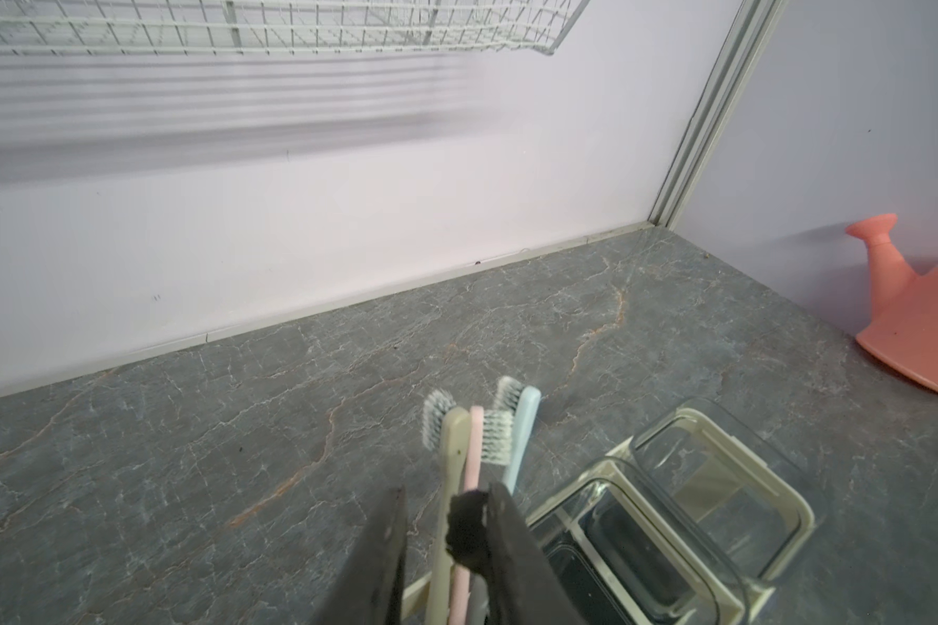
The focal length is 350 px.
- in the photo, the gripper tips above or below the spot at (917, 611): above
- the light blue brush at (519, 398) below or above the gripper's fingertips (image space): above
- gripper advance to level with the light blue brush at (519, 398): 4.4 cm
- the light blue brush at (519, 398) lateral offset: 3.1 cm right
